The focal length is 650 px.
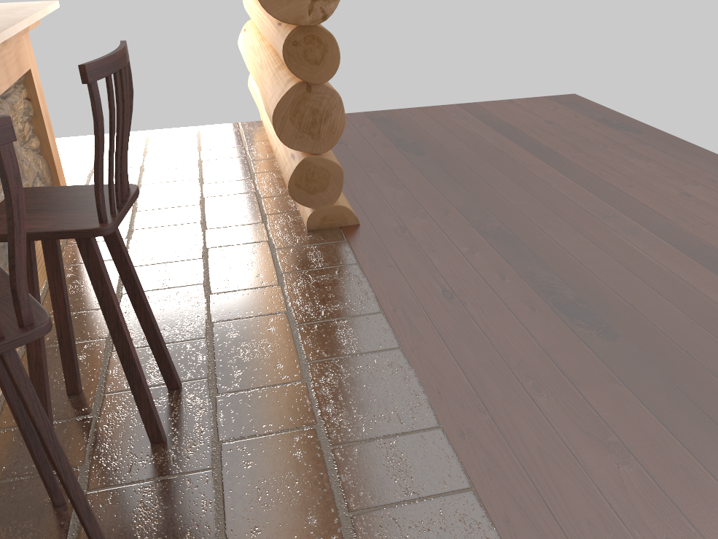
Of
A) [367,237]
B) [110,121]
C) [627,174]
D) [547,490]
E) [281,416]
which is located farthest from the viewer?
[627,174]

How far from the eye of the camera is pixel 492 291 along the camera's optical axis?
3206 mm

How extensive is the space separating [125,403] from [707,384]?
2.27 m

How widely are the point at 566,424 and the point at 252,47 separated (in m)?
3.84

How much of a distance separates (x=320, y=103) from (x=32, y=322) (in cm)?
243

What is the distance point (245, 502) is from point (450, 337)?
1.19 meters

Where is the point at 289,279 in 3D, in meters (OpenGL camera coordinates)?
(-0.36, -0.05, -3.36)

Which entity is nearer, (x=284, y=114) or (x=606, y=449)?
(x=606, y=449)

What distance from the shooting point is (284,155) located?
4017 mm

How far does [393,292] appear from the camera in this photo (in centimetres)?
322

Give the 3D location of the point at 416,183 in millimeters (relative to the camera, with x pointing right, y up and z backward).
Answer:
(406, 607, -4563)

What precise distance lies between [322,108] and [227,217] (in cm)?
100

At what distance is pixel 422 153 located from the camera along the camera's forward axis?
515cm

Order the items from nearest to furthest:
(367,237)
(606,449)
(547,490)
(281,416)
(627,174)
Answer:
(547,490) → (606,449) → (281,416) → (367,237) → (627,174)

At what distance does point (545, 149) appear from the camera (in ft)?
17.0

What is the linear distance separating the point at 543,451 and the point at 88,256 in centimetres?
164

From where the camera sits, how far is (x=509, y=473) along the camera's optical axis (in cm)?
215

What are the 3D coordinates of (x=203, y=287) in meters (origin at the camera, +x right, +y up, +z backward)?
(-0.80, -0.09, -3.31)

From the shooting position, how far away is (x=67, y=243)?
3.83 meters

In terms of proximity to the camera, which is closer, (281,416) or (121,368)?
(281,416)

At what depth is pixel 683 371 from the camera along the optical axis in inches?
103

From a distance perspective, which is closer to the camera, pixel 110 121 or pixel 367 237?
pixel 110 121

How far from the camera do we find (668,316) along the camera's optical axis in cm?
296
